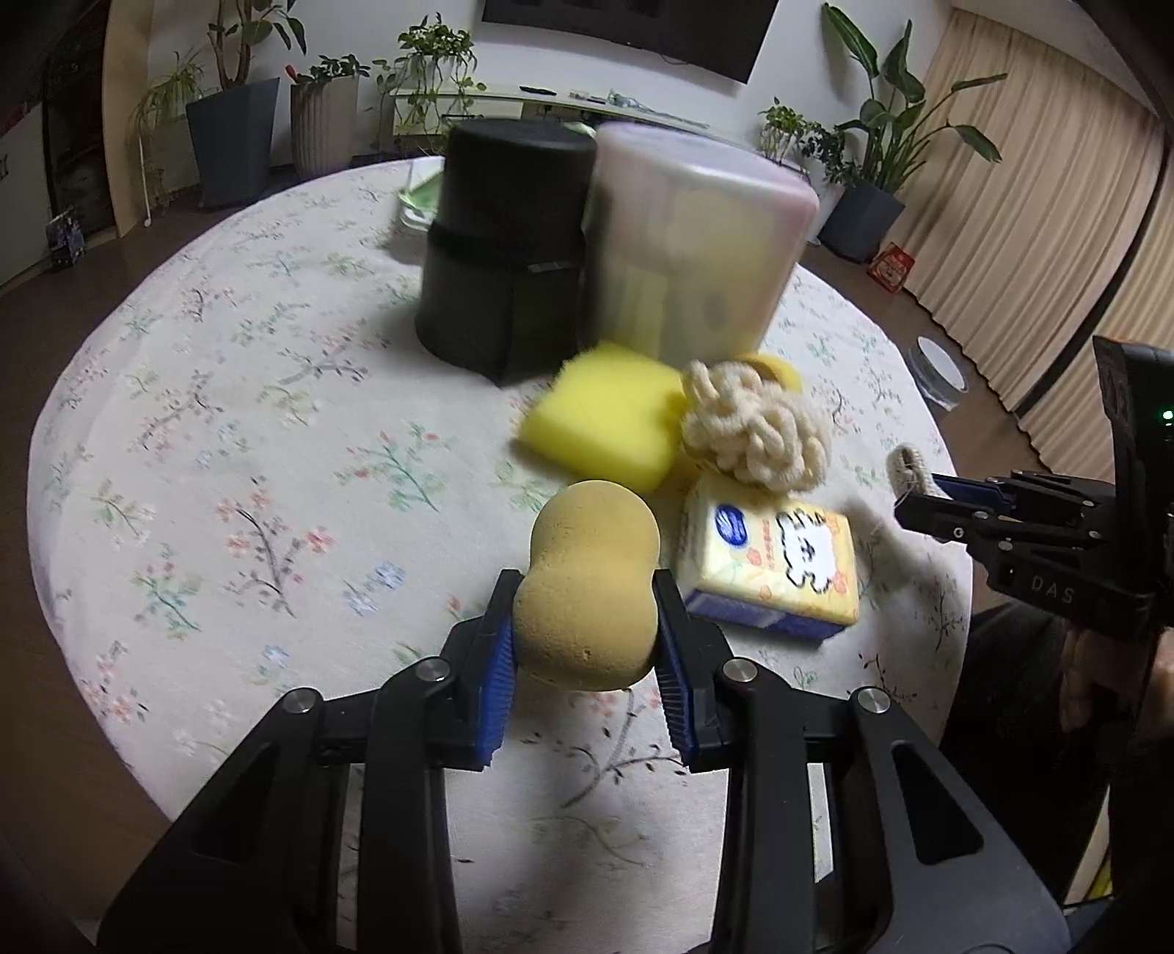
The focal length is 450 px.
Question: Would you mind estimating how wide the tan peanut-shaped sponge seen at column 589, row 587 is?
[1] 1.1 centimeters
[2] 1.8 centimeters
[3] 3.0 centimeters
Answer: 3

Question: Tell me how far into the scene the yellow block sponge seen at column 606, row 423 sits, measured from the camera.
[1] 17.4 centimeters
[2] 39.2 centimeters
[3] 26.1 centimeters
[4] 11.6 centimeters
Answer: 1

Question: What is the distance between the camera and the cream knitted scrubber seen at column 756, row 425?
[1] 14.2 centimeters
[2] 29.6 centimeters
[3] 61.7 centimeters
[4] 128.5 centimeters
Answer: 1

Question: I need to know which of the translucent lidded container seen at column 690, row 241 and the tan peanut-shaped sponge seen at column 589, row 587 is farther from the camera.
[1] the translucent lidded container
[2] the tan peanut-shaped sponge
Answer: 1

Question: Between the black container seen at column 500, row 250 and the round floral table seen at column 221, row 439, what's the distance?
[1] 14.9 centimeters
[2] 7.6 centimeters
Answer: 1

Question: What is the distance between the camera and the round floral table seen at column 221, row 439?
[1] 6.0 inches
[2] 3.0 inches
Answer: 1

